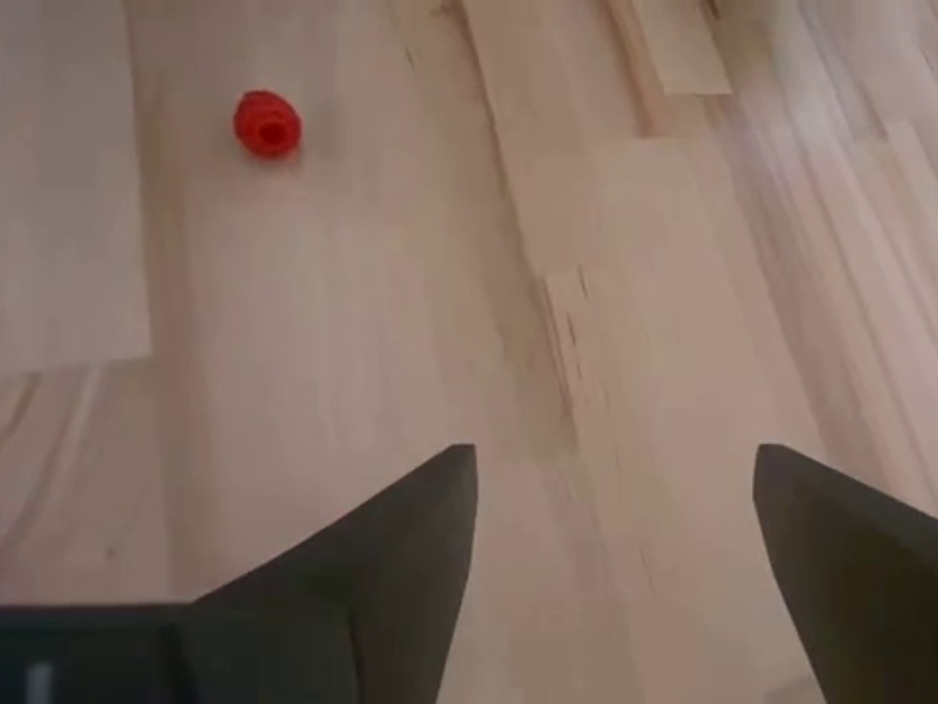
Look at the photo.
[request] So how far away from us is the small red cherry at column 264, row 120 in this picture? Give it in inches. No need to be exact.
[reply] About 9 inches.
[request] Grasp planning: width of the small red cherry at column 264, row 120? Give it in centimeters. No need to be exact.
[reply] I'd say 2 centimeters.
